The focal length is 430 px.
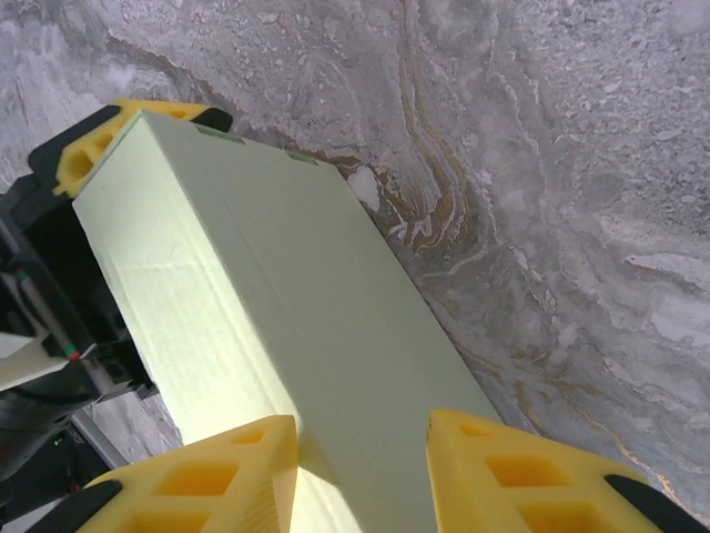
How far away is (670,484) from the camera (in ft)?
0.466

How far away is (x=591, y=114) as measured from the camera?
0.469ft

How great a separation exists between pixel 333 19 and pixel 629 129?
0.442ft

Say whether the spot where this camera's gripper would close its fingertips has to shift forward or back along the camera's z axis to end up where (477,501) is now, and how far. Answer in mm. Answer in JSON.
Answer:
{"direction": "back", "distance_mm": 35}

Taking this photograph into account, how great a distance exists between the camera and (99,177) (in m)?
0.131

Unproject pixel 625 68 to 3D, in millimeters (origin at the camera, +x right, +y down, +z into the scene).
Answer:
(85, -63, 136)

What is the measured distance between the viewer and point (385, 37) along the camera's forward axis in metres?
0.184

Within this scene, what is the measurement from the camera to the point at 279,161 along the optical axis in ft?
0.545

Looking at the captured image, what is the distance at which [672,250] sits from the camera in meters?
0.134

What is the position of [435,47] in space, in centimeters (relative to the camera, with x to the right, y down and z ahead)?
(3.1, -8.7, 17.1)

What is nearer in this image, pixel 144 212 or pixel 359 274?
pixel 144 212

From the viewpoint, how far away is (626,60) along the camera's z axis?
13.6 centimetres

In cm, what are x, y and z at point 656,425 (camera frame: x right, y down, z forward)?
(9.9, 5.3, 14.2)

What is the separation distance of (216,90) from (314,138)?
0.081 m

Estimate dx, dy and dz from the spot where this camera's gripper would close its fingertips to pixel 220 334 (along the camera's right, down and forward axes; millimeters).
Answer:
(-36, -18, 17)

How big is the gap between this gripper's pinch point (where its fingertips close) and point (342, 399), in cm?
2.0

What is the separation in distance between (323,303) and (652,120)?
0.384 ft

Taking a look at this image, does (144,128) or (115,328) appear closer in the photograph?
(144,128)

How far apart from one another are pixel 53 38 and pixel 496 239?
0.407m

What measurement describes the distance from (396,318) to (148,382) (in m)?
0.101

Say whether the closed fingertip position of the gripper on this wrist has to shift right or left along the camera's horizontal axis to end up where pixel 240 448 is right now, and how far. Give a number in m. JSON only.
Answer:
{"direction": "left", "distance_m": 0.021}

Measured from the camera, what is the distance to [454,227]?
0.176 metres

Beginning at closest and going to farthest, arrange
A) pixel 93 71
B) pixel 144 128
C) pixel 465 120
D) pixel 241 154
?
pixel 144 128 < pixel 241 154 < pixel 465 120 < pixel 93 71

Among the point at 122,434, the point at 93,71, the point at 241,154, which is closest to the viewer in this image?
the point at 241,154

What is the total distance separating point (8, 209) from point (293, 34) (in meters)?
0.145

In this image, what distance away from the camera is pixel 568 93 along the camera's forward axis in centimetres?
14.6

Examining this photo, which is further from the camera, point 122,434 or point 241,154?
point 122,434
